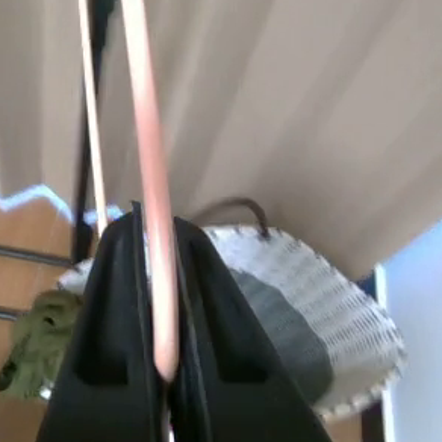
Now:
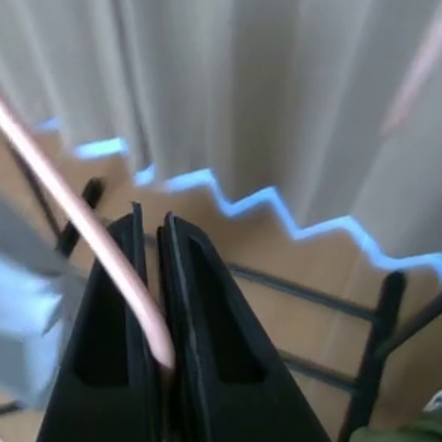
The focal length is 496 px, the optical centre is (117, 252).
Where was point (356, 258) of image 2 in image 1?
[54, 218]
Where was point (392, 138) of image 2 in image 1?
[41, 101]
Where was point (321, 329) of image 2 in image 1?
[29, 282]
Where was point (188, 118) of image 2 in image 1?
out of view
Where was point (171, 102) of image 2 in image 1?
out of view
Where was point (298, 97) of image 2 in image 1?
out of view
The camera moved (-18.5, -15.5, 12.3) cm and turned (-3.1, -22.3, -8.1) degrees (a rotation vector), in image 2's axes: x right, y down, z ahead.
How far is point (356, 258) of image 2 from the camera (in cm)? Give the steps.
In image 1: (54, 218)
Lens distortion: small
Without the rotation = (54, 218) rotated by (3.1, 22.3, 8.1) degrees = (258, 195)
Disparity in x = 258 - 356 = -98 px
Pixels from centre = 258 - 117 = 141 px
Depth = (focal length * move right - pixels from centre * move ahead) / disparity = (496 * (-18.5) - 141 * 12.3) / (-98) = (-9176 - 1734.3) / (-98) = -10910.3 / (-98) = 111.3 cm
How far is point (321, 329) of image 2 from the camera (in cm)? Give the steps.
In image 1: (29, 282)
Lens distortion: small
Without the rotation = (29, 282) rotated by (3.1, 22.3, 8.1) degrees = (222, 256)
Disparity in x = 222 - 321 = -99 px
Pixels from centre = 222 - 117 = 105 px
Depth = (focal length * move right - pixels from centre * move ahead) / disparity = (496 * (-18.5) - 105 * 12.3) / (-99) = (-9176 - 1291.5) / (-99) = -10467.5 / (-99) = 105.7 cm
